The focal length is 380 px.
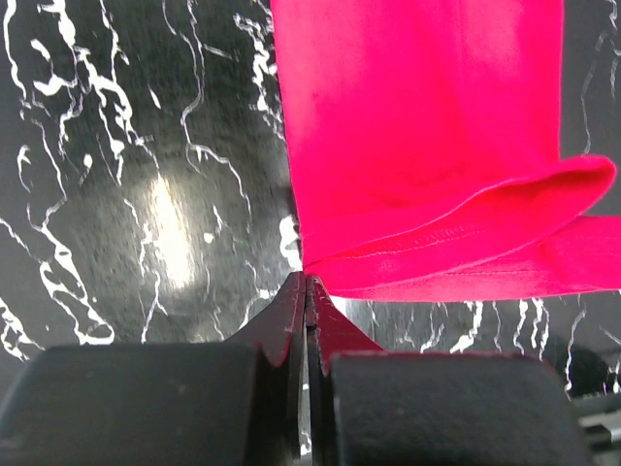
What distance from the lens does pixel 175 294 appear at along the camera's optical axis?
271 millimetres

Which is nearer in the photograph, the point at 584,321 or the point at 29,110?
the point at 29,110

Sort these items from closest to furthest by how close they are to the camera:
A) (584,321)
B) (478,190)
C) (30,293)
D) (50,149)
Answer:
(478,190) < (50,149) < (30,293) < (584,321)

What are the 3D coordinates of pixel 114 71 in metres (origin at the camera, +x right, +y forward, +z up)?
(-0.122, 0.232, 0.102)

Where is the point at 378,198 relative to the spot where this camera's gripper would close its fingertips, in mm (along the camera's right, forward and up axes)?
(41, 69, 41)

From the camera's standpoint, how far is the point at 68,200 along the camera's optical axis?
0.25 m

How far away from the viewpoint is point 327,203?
0.22 meters

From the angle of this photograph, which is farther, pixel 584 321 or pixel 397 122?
pixel 584 321

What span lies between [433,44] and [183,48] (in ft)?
0.50

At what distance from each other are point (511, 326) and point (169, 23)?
33.6 cm

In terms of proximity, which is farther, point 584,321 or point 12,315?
point 584,321

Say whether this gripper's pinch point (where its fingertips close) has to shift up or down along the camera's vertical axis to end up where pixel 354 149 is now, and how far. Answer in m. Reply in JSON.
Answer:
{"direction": "up", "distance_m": 0.070}

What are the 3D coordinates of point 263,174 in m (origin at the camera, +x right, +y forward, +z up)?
(-0.033, 0.258, 0.042)

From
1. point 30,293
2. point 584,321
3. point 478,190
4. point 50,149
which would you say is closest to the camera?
point 478,190

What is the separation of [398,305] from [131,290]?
0.646 feet

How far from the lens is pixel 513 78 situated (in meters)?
0.23

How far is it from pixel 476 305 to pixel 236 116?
9.15 inches

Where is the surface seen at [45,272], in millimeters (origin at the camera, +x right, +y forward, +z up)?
(-182, 256, -24)

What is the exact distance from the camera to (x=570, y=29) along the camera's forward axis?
259mm

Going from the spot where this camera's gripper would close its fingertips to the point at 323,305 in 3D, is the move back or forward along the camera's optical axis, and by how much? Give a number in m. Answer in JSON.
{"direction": "back", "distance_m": 0.040}

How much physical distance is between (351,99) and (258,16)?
0.08 meters

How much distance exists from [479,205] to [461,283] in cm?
4.6

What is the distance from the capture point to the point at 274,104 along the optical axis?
0.813 feet

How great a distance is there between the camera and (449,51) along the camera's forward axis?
22.4 centimetres

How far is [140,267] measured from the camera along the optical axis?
26.3 cm

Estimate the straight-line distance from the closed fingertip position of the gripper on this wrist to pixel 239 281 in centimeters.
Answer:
13.5

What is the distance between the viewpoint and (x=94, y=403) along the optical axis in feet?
0.10
